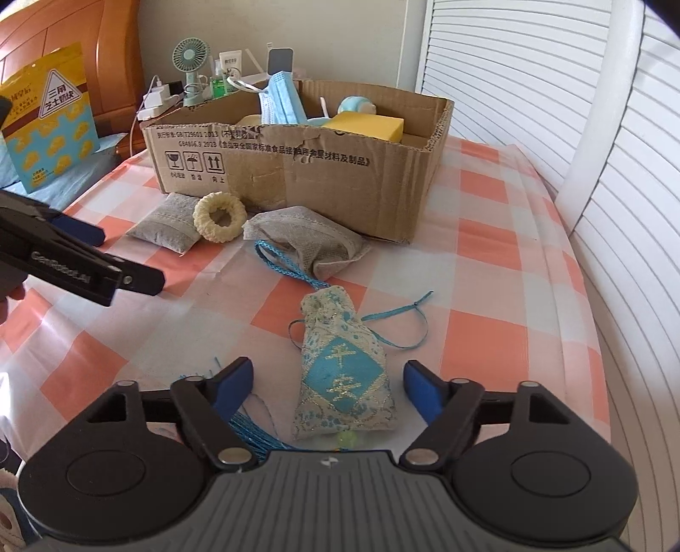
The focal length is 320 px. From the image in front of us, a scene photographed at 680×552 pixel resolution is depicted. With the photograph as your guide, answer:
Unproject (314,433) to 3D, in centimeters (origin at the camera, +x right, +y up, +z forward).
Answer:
(-0.7, -6.2, 12.7)

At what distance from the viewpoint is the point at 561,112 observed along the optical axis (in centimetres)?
30.5

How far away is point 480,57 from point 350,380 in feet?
2.262

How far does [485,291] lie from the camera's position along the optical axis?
19.9 centimetres

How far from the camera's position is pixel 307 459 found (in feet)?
0.200

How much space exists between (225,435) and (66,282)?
11.9cm

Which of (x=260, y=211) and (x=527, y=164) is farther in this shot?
(x=527, y=164)

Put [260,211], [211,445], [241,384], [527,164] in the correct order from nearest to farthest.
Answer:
1. [211,445]
2. [241,384]
3. [260,211]
4. [527,164]

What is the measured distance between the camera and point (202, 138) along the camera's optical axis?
0.211 m

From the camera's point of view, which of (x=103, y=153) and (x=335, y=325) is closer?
(x=335, y=325)

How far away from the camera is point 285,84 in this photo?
0.829 feet

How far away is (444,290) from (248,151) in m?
0.167

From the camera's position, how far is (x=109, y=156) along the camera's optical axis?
0.567 metres

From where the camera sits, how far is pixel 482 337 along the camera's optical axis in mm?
173

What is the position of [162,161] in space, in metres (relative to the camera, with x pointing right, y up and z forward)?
(-0.152, 0.117, 0.241)

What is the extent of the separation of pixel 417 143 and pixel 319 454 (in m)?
0.375

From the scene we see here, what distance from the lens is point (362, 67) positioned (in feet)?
2.664

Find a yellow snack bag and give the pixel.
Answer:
[46,114]

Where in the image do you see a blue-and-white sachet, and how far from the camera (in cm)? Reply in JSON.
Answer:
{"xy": [342, 374], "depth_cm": 13.3}
